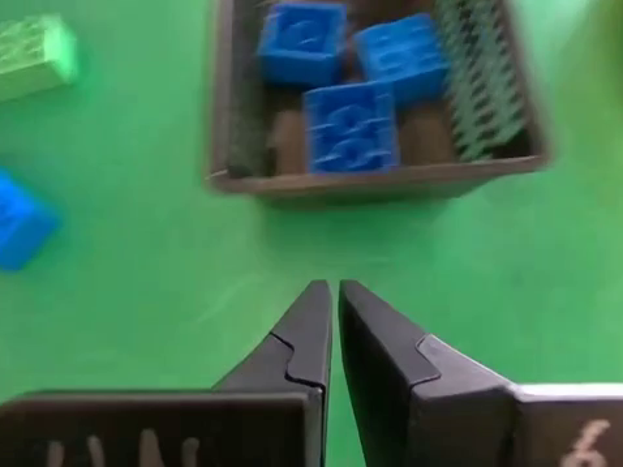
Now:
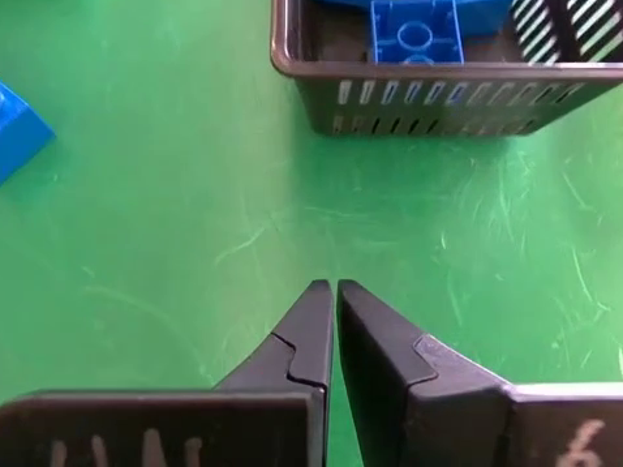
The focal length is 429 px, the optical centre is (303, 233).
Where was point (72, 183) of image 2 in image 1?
[73, 265]
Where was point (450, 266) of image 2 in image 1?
hidden
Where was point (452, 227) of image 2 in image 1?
[392, 287]
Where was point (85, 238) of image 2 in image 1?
[85, 312]
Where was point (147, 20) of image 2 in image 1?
[129, 111]
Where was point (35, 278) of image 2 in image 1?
[48, 349]
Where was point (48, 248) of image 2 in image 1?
[57, 323]
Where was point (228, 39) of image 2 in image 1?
[197, 123]
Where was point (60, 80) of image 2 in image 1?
[61, 173]
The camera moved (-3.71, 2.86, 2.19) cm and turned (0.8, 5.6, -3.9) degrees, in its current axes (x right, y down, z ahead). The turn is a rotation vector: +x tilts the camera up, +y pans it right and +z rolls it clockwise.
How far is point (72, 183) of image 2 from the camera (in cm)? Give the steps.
Match in image 1: (73, 265)
Lens distortion: small
Without the rotation = (73, 265) rotated by (-0.8, -5.6, 3.9) degrees = (14, 255)
Shift in y = 255 - 183 = 72 px
Pixels from centre = 255 - 233 = 22 px
Depth = (focal length * move down - pixels from centre * move ahead) / shift = (429 * 2.86 - 22 * 2.19) / 72 = (1226.94 - 48.18) / 72 = 1178.76 / 72 = 16.4 cm
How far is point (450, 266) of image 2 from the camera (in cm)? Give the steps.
Match in image 1: hidden, so can't triangulate
Estimated depth: about 15.2 cm
